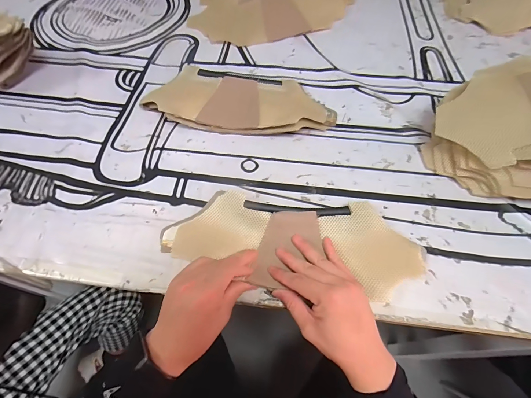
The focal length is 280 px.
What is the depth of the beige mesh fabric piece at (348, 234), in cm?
40.7
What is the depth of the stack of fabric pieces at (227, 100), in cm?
55.3
